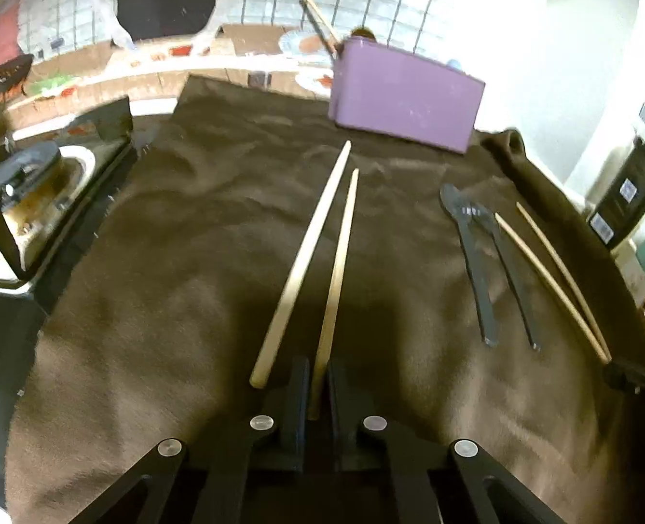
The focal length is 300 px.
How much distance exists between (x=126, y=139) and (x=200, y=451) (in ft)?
0.963

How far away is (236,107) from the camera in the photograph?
0.304m

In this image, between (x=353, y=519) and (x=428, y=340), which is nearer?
(x=353, y=519)

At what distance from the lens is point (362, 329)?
14.8 cm

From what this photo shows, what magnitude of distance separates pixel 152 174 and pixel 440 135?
31.8 centimetres

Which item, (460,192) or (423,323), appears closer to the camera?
(423,323)

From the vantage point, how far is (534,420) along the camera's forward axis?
0.123 meters

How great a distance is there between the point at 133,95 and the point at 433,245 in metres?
0.459

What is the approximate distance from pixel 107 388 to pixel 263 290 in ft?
0.308

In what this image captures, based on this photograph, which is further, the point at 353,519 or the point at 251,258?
the point at 251,258

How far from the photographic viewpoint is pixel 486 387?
0.445 feet

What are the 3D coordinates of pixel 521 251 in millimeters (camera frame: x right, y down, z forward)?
(188, -14, 236)

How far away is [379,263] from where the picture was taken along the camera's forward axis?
18.4cm

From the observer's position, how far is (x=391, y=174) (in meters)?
0.263

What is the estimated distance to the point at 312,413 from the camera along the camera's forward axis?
0.113 meters

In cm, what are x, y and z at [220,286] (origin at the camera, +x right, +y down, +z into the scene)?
(-5.3, 1.3, 14.9)

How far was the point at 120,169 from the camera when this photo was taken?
0.209 meters

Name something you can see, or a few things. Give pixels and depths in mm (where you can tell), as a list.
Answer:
- small stove model [25, 212]
- spoons [473, 264]: 202 mm
